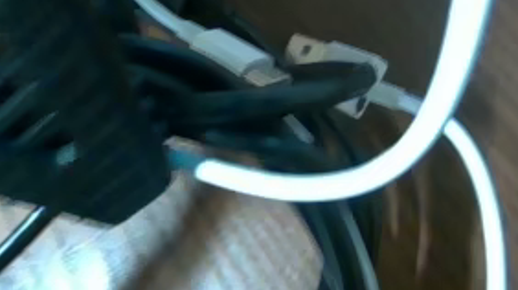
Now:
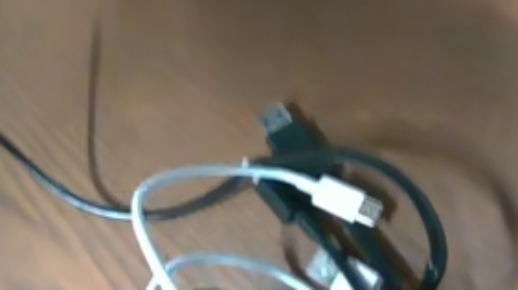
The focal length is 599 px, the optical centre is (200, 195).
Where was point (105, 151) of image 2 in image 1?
out of view
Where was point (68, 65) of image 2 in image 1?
out of view
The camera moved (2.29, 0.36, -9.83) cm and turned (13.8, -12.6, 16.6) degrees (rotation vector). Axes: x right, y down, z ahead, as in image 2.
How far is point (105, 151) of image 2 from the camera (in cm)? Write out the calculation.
Same point in image 1: out of view, so can't triangulate
Depth ≈ 30.2 cm
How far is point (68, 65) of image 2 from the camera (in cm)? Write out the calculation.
Same point in image 1: out of view, so can't triangulate
Depth ≈ 33.8 cm
